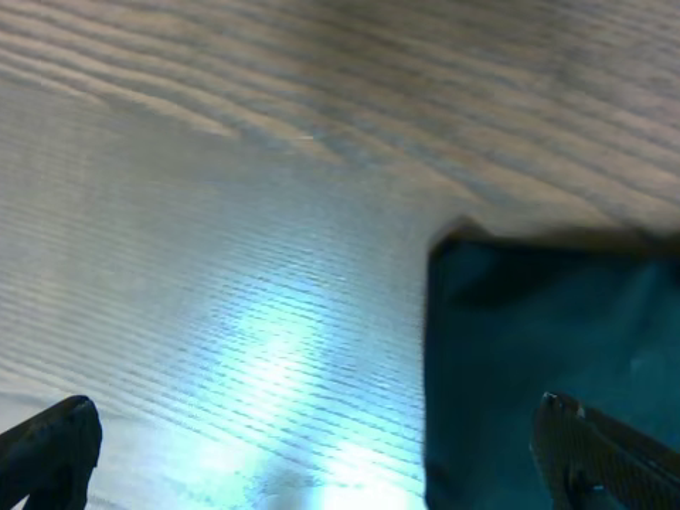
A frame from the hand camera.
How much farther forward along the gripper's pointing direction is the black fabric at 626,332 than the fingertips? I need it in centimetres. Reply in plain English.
Estimated 13.5 cm.
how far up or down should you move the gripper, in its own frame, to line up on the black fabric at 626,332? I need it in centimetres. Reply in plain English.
The gripper should go 7.5 cm down.
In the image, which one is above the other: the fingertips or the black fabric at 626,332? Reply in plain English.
The black fabric at 626,332 appears above the fingertips in the image.
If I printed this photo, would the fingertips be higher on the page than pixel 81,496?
Yes.
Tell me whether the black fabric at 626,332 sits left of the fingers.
no
